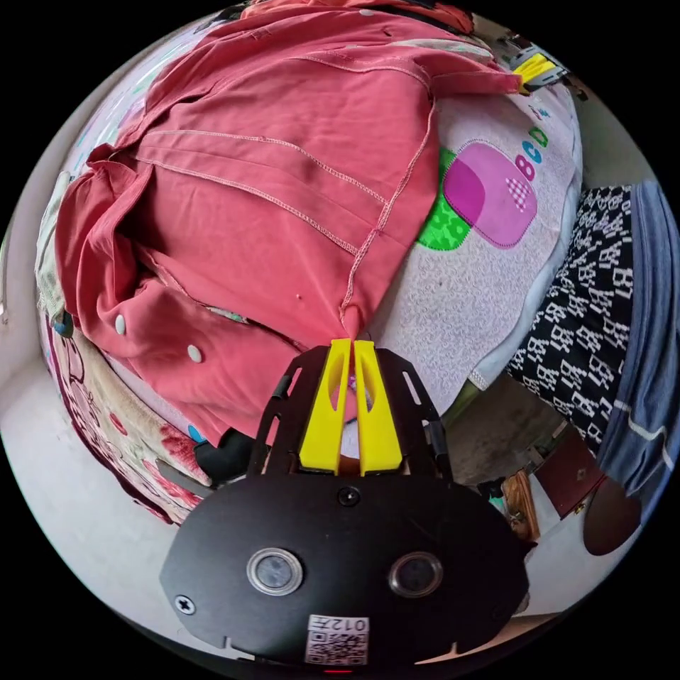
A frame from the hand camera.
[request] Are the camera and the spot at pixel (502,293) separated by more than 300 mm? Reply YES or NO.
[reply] NO
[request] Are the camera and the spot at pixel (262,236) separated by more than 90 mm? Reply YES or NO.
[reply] YES
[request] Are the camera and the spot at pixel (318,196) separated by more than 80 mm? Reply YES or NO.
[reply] YES
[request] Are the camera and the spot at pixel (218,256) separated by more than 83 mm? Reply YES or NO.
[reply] YES
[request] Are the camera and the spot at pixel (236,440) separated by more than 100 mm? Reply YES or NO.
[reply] YES
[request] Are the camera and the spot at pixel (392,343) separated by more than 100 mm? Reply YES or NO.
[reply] YES
